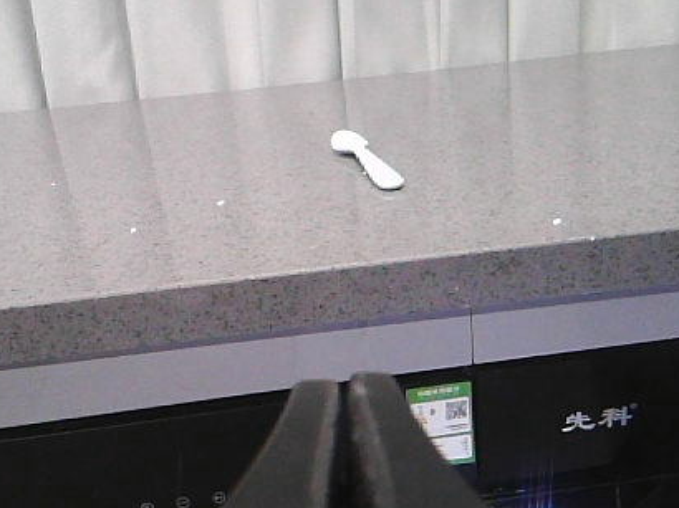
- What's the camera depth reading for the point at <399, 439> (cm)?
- 9.6 centimetres.
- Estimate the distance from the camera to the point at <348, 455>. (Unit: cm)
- 10.7 centimetres.
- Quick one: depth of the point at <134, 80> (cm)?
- 108.6 centimetres.
